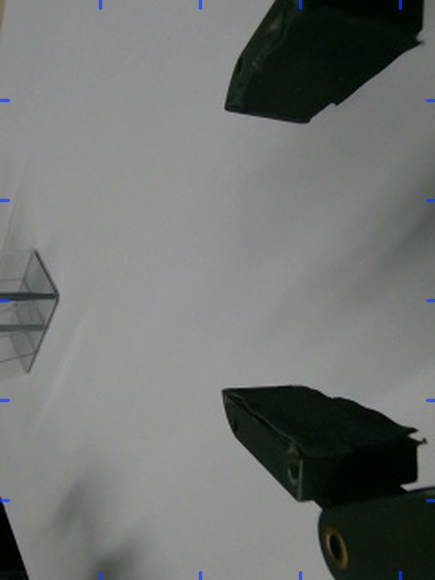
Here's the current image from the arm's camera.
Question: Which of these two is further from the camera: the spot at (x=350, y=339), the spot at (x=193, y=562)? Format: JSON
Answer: {"value": "spot at (x=193, y=562)"}

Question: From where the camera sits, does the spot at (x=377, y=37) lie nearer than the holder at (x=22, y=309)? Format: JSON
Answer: {"value": true}

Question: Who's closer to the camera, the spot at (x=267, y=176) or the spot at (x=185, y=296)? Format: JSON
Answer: {"value": "spot at (x=267, y=176)"}

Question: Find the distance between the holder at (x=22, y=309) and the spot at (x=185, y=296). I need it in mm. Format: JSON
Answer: {"value_mm": 172}

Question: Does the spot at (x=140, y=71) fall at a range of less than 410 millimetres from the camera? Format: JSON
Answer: {"value": true}

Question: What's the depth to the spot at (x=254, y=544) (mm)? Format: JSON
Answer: {"value_mm": 216}

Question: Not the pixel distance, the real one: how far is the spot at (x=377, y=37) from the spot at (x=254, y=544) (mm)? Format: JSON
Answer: {"value_mm": 236}

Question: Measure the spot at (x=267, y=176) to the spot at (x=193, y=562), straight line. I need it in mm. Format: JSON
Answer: {"value_mm": 248}

